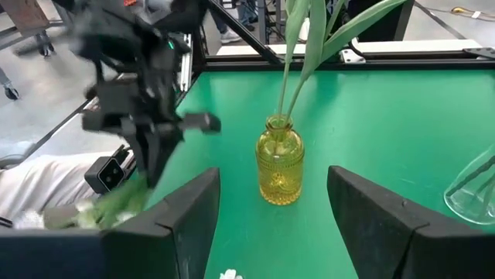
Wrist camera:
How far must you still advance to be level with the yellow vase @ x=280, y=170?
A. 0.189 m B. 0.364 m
A. 0.189 m

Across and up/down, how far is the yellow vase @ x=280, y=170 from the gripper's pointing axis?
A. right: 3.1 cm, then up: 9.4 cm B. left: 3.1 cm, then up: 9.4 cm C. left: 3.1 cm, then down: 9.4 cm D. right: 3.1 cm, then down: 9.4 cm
D. right: 3.1 cm, then down: 9.4 cm

